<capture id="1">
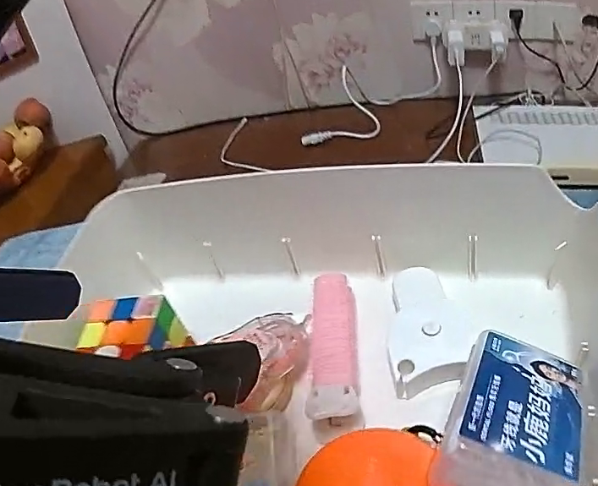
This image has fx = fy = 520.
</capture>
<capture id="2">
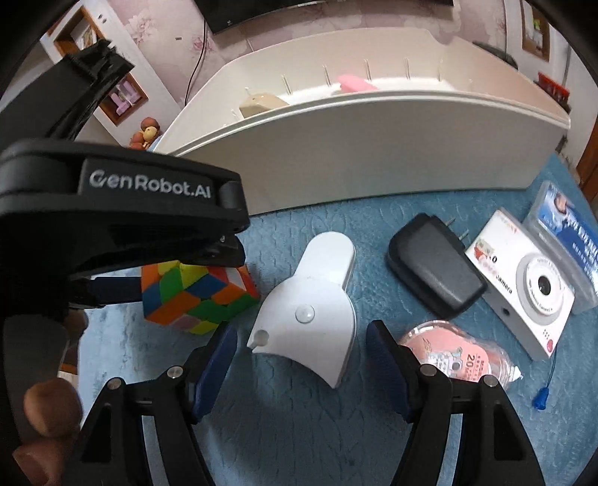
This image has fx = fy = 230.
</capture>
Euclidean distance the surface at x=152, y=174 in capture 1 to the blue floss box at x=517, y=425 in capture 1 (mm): 1103
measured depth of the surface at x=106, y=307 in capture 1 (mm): 312
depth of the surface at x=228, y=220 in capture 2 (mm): 63
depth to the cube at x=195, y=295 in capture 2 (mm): 112
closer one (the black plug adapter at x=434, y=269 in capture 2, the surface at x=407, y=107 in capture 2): surface at x=407, y=107 in capture 2
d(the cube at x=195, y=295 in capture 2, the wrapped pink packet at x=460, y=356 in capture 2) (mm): 140
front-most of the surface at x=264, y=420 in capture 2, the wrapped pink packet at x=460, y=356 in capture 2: wrapped pink packet at x=460, y=356 in capture 2
